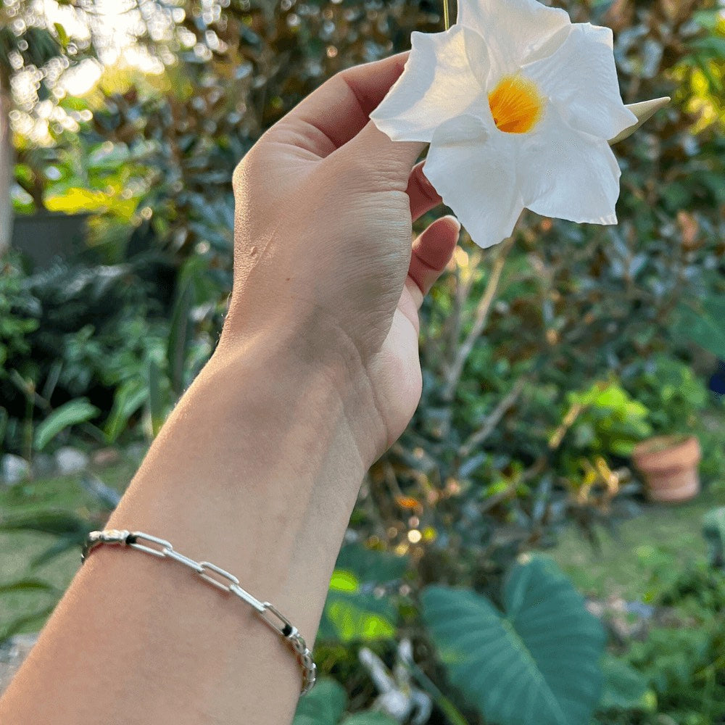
The sterling silver bracelet located at 233,587 lies at roughly 26.8 centimeters from the camera.
The direct distance between the spot at 229,602 and the sterling silver bracelet located at 233,587 works out to 0.4 centimeters.
Looking through the camera, the spot at 254,594 is about 27.4 centimeters away.
The distance from the spot at 254,594 to the flower petal located at 476,176 is 11.5 centimeters.
The distance between the camera and the flower petal located at 476,176 comes out to 25.0 centimeters.
